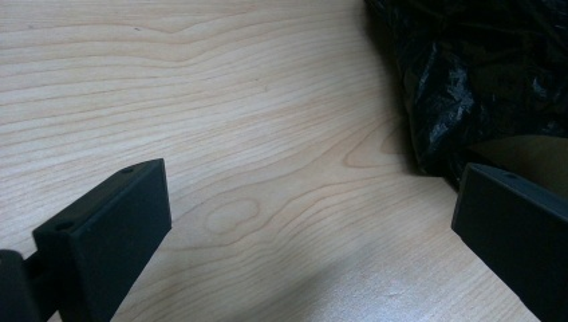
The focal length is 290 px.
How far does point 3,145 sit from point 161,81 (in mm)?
69

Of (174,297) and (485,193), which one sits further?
(174,297)

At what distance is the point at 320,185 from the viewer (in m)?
0.144

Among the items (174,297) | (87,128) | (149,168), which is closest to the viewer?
(149,168)

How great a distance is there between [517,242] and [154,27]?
194 millimetres

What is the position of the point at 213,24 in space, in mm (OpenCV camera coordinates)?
(-45, -88, 186)

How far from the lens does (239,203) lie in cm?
12.7

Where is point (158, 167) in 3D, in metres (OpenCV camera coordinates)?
(-0.035, 0.002, 0.082)

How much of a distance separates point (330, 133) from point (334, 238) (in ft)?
0.197

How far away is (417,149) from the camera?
0.524 ft

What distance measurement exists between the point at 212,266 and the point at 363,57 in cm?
17.6

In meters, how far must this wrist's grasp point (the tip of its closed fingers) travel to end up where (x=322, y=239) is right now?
0.032

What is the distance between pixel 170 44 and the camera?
0.167 meters

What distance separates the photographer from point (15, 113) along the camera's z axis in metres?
0.122

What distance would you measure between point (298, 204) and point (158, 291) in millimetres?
66

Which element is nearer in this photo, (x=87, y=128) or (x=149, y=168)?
(x=149, y=168)

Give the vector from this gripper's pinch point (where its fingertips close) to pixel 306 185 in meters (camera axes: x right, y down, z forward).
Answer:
(0.001, 0.004, 0.028)

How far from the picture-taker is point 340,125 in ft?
0.555

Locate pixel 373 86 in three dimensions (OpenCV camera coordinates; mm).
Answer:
(60, -51, 197)

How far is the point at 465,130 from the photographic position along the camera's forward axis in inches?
5.75

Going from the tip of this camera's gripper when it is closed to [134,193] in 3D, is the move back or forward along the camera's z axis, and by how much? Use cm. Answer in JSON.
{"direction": "back", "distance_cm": 4.3}

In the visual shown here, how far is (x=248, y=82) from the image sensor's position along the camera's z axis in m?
0.167

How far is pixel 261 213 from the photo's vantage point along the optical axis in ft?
0.419

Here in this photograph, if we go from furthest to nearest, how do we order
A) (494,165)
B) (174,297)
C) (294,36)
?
(294,36)
(494,165)
(174,297)

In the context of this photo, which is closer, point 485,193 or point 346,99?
point 485,193

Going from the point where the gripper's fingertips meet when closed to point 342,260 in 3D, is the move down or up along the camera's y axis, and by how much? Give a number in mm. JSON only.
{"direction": "down", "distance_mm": 36}

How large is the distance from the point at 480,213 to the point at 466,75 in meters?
0.093
